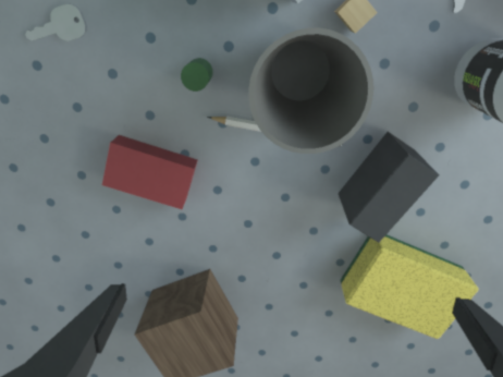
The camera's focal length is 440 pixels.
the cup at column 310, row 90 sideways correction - Right 2.6 cm.
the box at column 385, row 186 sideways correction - Right 7.5 cm.
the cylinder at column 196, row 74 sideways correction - Left 5.5 cm.
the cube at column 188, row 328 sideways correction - Left 6.6 cm.
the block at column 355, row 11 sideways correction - Right 5.1 cm.
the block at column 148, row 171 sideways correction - Left 9.6 cm.
